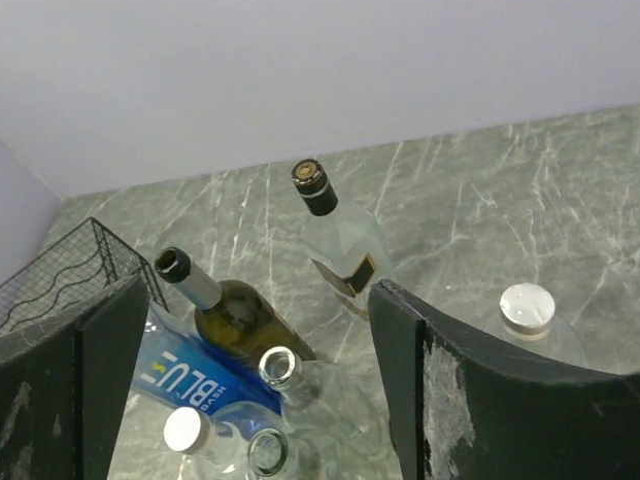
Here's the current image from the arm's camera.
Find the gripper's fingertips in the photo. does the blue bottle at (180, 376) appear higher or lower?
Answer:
lower
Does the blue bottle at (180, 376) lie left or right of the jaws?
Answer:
left
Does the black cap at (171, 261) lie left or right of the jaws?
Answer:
left
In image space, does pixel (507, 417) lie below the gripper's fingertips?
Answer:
yes
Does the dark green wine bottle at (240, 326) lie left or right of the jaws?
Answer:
left
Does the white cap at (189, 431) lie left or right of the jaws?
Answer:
left
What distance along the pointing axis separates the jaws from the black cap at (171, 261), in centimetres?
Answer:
14.4 centimetres
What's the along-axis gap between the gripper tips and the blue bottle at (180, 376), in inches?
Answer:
3.1 inches
